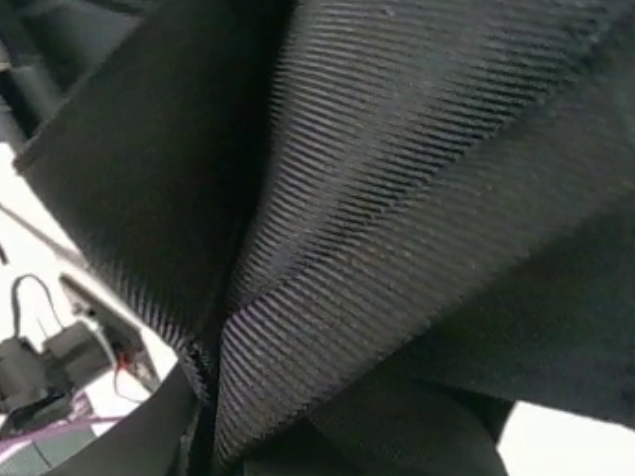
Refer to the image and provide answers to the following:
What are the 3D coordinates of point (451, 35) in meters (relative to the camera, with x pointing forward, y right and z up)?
(0.094, 0.017, 0.026)

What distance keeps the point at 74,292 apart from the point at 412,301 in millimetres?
700

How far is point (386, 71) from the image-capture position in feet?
0.316

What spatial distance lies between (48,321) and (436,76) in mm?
873

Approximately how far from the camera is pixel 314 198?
96mm

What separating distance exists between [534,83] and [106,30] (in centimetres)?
20.9

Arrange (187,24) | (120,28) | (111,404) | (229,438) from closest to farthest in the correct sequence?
(229,438), (187,24), (120,28), (111,404)

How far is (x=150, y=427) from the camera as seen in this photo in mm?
91

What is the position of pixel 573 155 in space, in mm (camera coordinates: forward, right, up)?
(92, 31, 10)

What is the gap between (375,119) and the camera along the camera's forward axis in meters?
0.095

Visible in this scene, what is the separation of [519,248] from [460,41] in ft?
0.089

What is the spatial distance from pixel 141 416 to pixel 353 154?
45 mm

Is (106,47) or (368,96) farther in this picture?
(106,47)

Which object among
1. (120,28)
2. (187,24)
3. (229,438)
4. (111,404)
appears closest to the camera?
(229,438)

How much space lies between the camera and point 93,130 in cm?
9.8

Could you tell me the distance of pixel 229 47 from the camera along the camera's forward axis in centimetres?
11.3

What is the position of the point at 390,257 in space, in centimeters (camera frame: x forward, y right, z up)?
(9.1, 0.9, -0.2)

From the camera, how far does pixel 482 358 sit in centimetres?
12.1

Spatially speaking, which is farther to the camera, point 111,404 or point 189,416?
point 111,404

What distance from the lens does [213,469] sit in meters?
0.079

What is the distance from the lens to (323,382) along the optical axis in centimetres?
8.9

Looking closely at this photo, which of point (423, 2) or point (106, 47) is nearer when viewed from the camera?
point (423, 2)
